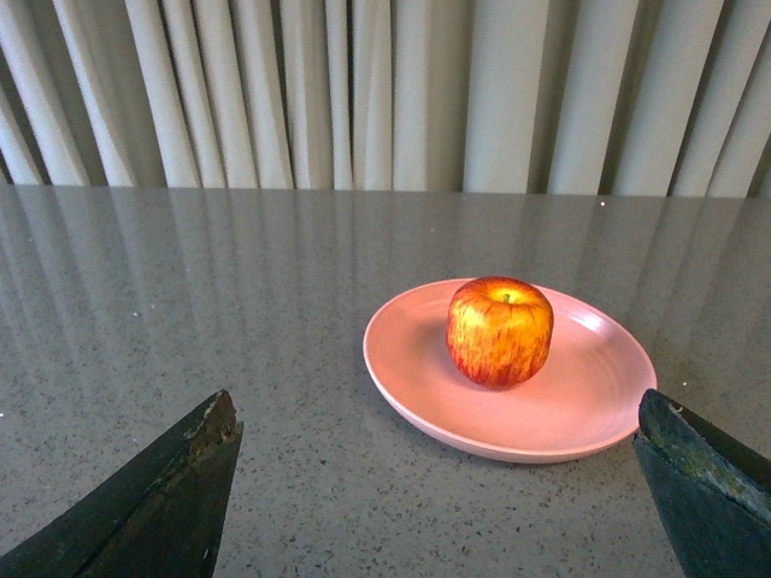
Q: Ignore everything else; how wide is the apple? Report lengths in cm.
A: 6.5 cm
